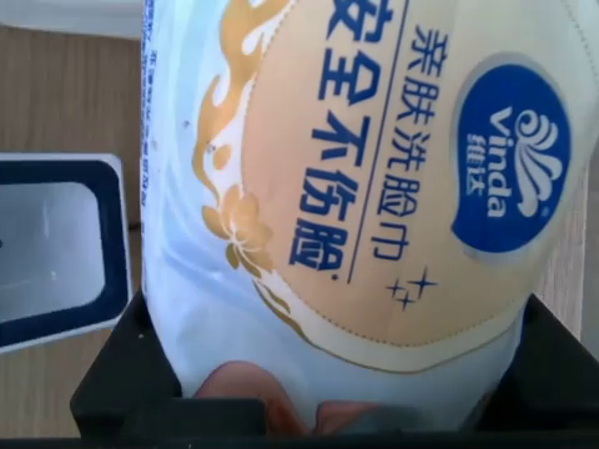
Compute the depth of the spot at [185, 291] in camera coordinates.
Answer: Close to 0.068 metres.
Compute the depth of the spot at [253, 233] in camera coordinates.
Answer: Close to 0.060 metres.
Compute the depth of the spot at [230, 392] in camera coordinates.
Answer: Close to 0.070 metres.
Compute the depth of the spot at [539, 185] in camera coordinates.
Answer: Close to 0.064 metres.
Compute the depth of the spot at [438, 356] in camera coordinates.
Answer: Close to 0.068 metres.
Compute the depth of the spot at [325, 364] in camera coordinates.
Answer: Close to 0.066 metres.
